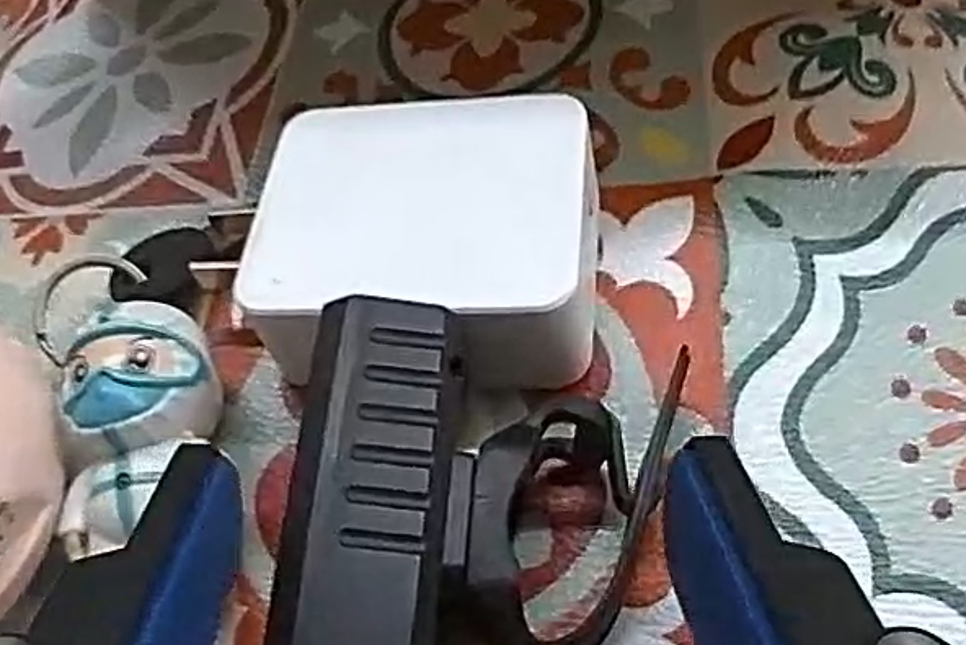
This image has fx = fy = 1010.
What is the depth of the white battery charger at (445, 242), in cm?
15.8
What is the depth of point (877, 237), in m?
0.16
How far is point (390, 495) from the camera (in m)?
0.12
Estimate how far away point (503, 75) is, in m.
0.20
